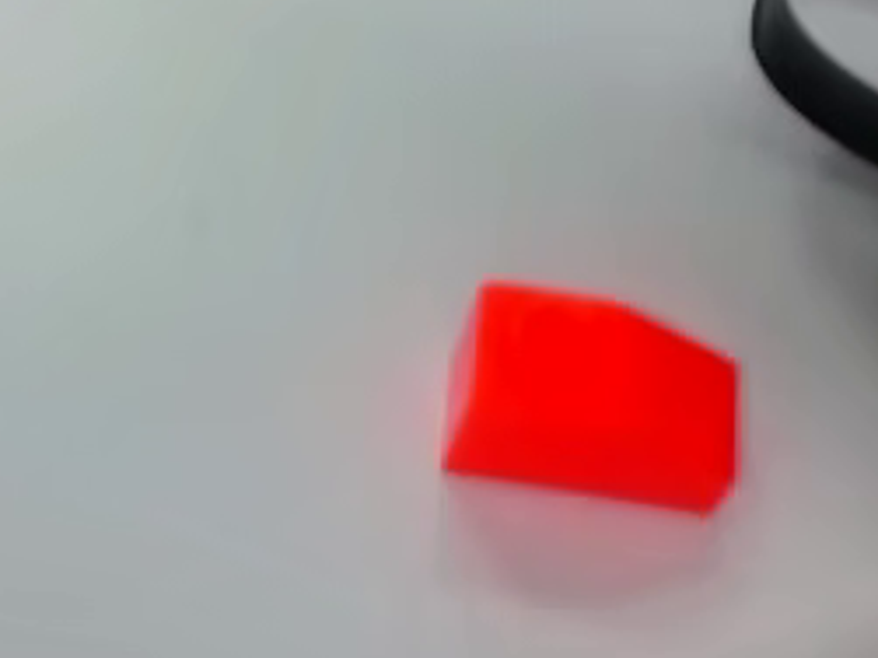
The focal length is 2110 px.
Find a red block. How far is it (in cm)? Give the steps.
Position in the image: (592, 393)
Opposite edges: (455, 373), (741, 422)
Size in pixels = sqrt((741 - 455)**2 + (422 - 373)**2) = 290 px
Real size ~ 3.2 cm
Depth = focal length * real size / size in pixels = 2110 * 3.2 / 290 = 23.3 cm
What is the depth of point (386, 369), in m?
0.247
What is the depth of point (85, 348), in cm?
24.7
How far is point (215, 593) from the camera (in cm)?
23.3
